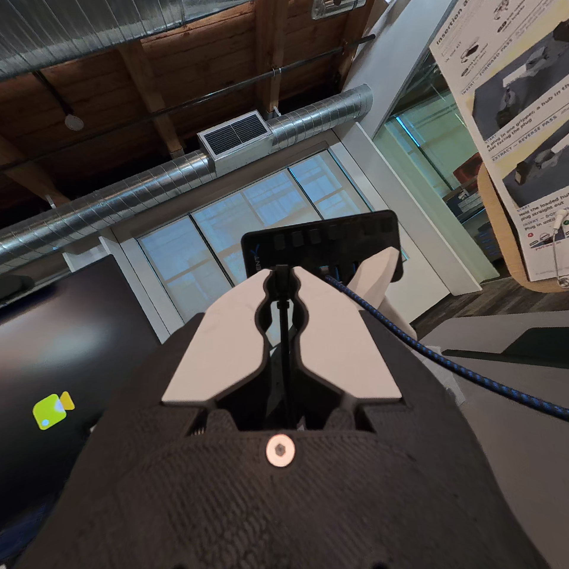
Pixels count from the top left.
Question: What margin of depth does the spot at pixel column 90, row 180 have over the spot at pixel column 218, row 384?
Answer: It's 2.53 m deeper.

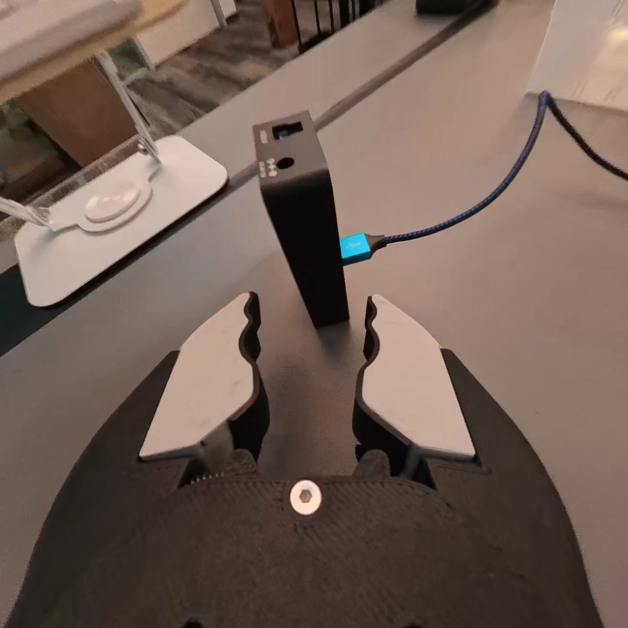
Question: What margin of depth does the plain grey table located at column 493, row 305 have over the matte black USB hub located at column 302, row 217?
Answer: It's 0.07 m deeper.

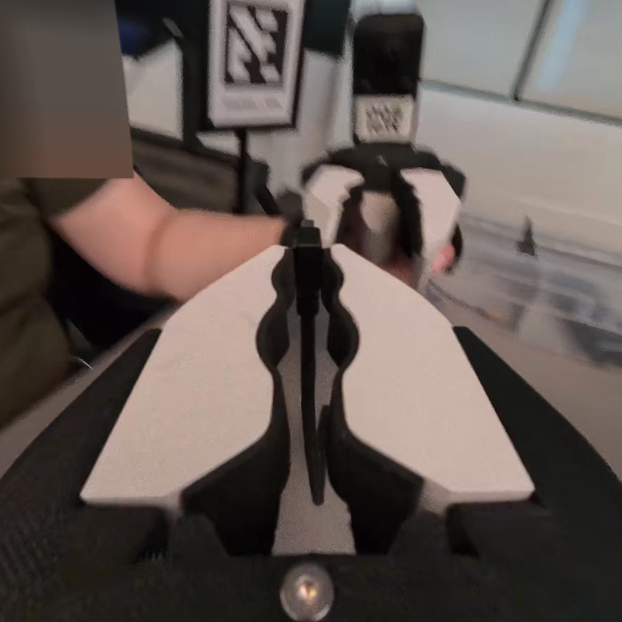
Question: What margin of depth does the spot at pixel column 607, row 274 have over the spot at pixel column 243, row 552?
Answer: It's 0.33 m deeper.

